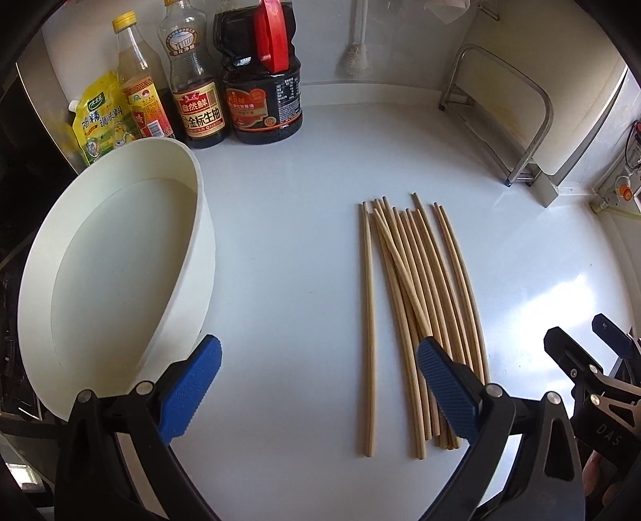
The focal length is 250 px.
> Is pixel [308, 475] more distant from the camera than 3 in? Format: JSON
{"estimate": true}
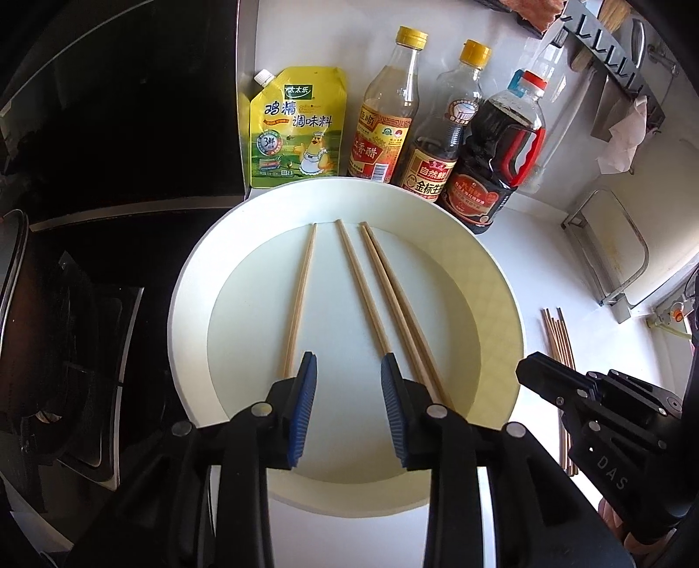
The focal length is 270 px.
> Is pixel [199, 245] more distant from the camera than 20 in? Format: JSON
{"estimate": false}
